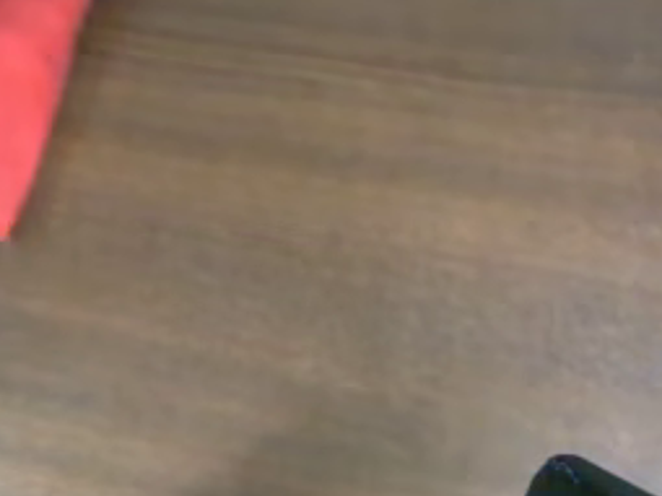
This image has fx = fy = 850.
Q: dist the spot at (84, 421) to the spot at (58, 164)? Give it in cm. Round it. Format: JSON
A: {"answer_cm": 16}
Q: The spot at (19, 286) and the spot at (214, 16): distance? Give it in cm. Round it. Format: JSON
A: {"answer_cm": 21}
Q: What's the distance to the spot at (58, 164) from the camera position? Give it in cm. Round it. Format: JSON
A: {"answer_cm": 52}
Q: Does the spot at (190, 292) lie beyond 36 cm of the camera? Format: JSON
A: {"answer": true}
Q: Report the depth value at the spot at (84, 421). Give it in cm. Round it. Format: JSON
A: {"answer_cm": 48}
